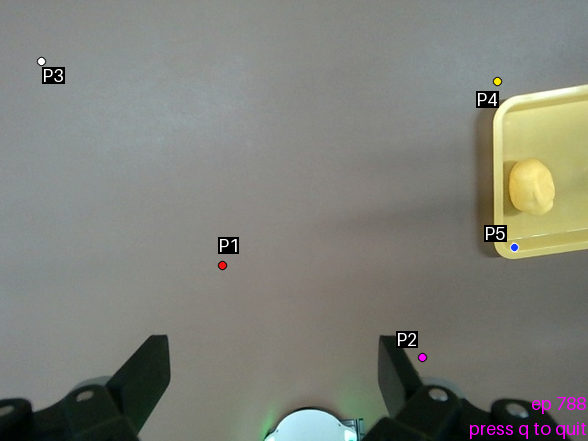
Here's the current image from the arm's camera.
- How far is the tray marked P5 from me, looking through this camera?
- 0.599 metres.
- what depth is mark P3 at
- 0.548 metres.
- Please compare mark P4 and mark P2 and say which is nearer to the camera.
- Mark P4.
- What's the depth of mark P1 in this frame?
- 0.627 metres.
